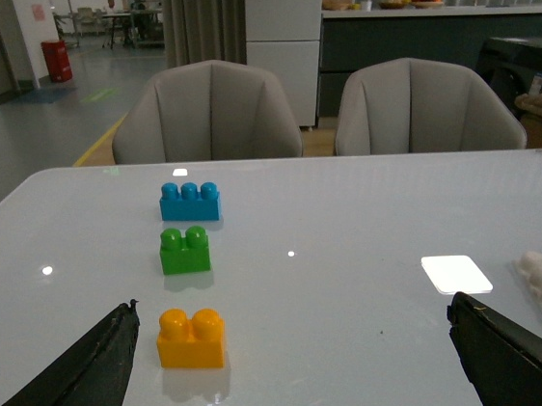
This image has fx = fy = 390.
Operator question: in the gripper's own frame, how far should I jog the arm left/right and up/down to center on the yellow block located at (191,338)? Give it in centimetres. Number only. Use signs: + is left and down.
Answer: 6.3, 22.0
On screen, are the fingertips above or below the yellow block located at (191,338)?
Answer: above
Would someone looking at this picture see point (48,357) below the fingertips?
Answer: yes
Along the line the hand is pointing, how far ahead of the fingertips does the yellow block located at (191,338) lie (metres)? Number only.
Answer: 0.186
